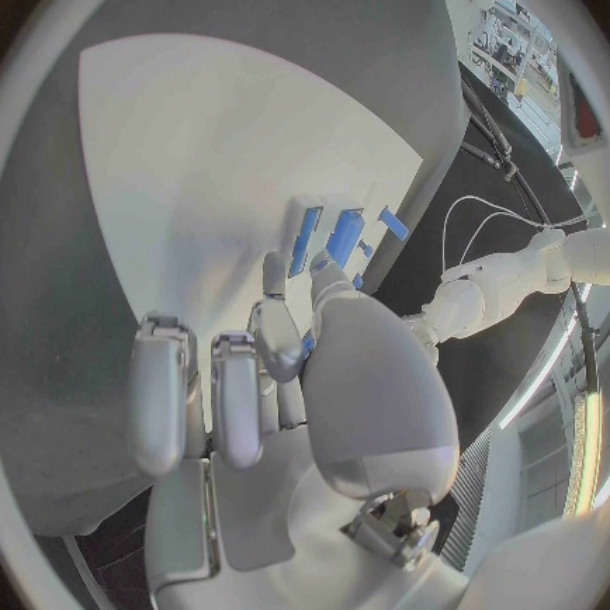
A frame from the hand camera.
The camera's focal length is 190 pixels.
### Depth to pixel column 453, row 225, please.
Relative to the camera, pixel column 453, row 225 sits at a depth of 52.5cm.

### Depth to pixel column 298, row 260, please.
Relative to the camera, pixel column 298, row 260 sits at a depth of 15.2cm.

### Depth to pixel column 340, row 222, please.
Relative to the camera, pixel column 340, row 222 sits at a depth of 14.6cm.

